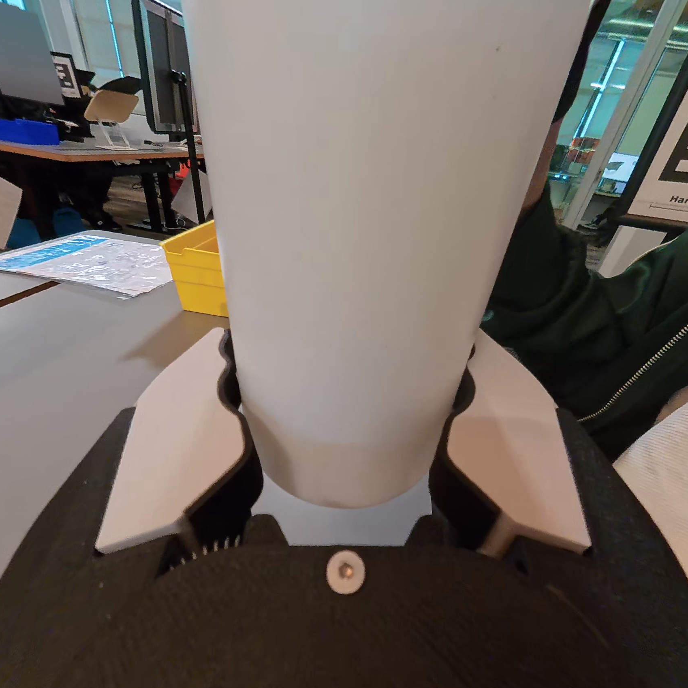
Operator: If I'm looking through this camera, how far away is the white bottle at pixel (354,222), in millimeters?
Robot: around 60 millimetres
Operator: the depth at the surface at (625,70), in millimeters?
Robot: around 4333 millimetres
Operator: I need to know which is nearer the camera, the grey table at pixel (47,382) or the surface at (112,273).
Robot: the grey table at pixel (47,382)
Operator: i need the depth for the surface at (327,534)
Report lengths in millimeters.
Robot: around 246 millimetres
